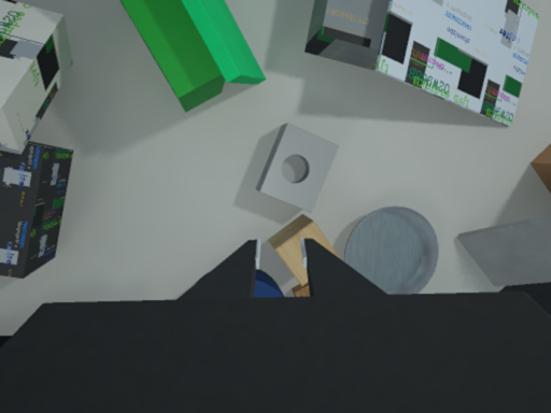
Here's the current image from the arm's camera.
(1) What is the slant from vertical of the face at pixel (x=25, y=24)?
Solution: 50°
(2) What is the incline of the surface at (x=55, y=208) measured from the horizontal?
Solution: 90°
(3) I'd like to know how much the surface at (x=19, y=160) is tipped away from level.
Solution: 0°
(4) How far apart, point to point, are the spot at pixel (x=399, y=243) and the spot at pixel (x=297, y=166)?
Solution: 0.151 m
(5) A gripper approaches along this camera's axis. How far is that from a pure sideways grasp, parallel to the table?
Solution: 77°
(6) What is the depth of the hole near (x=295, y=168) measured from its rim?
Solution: 0.016 m
